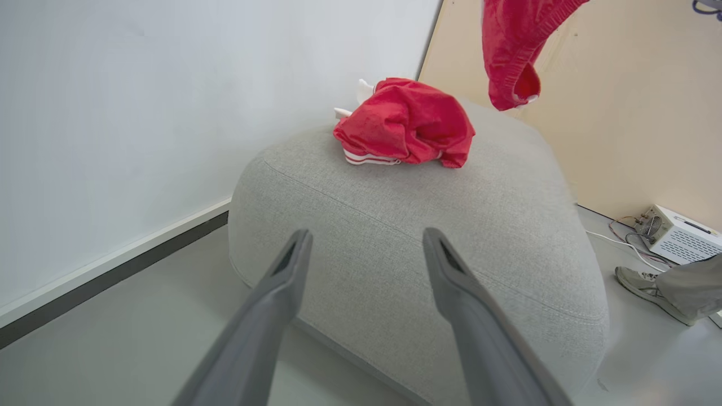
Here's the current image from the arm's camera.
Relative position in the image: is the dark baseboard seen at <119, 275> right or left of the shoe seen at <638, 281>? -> left
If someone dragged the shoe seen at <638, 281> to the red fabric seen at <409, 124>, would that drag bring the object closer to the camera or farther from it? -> closer
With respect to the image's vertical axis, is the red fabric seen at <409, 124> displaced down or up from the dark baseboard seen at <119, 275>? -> up
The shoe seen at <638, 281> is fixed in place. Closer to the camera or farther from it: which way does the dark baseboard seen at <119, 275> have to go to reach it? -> farther
